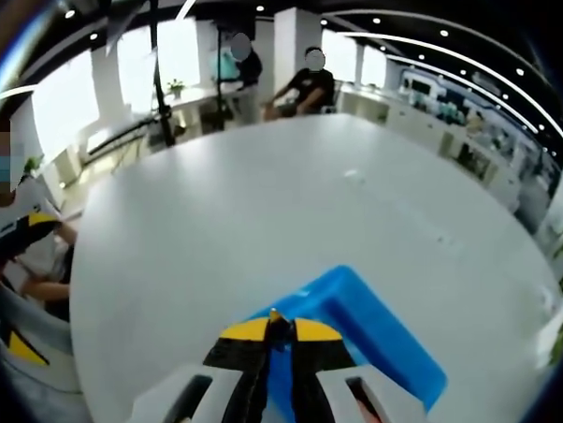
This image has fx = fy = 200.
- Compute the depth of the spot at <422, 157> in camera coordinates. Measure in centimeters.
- 56.4 cm
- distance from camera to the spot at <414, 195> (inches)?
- 14.9 in
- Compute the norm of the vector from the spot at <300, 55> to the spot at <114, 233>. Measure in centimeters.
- 359.1 cm
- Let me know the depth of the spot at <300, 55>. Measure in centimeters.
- 258.0 cm
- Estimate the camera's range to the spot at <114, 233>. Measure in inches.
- 10.6 in
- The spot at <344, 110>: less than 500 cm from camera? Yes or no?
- yes
